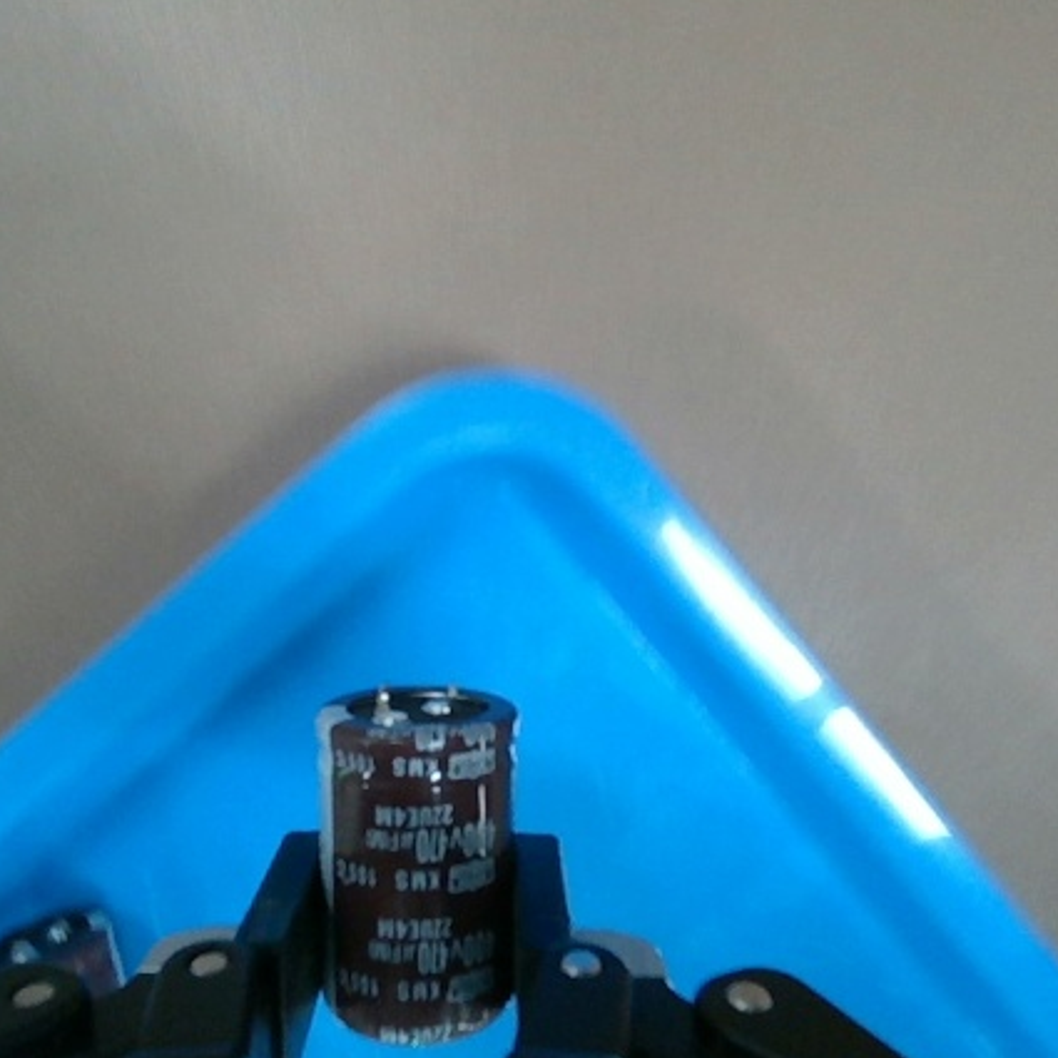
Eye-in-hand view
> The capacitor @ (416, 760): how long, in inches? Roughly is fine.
2 in
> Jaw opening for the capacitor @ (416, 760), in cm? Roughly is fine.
3 cm
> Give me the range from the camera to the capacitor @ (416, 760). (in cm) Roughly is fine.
13 cm
